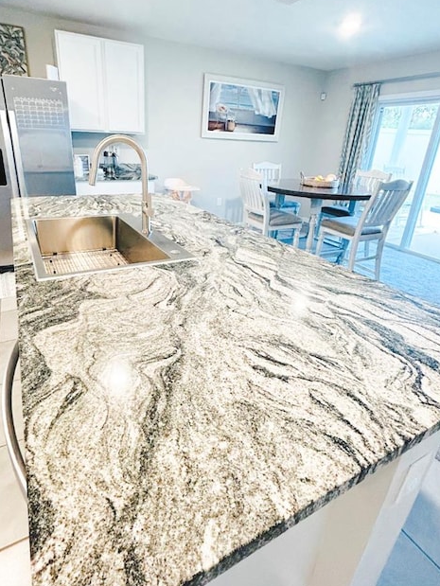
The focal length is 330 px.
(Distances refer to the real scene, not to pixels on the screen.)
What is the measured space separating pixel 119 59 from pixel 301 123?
119 inches

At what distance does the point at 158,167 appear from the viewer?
4067 mm

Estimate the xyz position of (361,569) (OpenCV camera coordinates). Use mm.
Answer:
(335, 658, 881)

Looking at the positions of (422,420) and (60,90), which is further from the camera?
(60,90)

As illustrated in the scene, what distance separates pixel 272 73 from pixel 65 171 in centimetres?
330

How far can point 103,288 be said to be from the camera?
3.01 feet

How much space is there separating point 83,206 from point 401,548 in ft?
6.60

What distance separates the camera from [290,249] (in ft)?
4.41

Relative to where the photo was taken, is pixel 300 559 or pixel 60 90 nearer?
pixel 300 559

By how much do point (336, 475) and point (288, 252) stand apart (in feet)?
3.04

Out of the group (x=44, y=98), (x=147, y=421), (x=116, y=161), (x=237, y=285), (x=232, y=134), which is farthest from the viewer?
(x=232, y=134)

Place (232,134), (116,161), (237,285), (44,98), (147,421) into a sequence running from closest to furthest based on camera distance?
(147,421) < (237,285) < (44,98) < (116,161) < (232,134)

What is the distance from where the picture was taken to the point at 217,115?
4.19m

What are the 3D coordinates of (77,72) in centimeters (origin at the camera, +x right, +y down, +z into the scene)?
(-138, -213, 291)

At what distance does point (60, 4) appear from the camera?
2538 mm

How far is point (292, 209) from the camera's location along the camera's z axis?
163 inches

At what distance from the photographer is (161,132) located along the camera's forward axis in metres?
3.91

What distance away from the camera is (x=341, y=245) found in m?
4.29

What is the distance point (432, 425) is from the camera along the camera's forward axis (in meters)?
0.57

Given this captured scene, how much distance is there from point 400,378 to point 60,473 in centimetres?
60

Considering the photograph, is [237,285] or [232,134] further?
[232,134]

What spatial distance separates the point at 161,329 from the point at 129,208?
3.96 ft

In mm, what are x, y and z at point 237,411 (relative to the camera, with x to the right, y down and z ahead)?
(26, 187, 553)
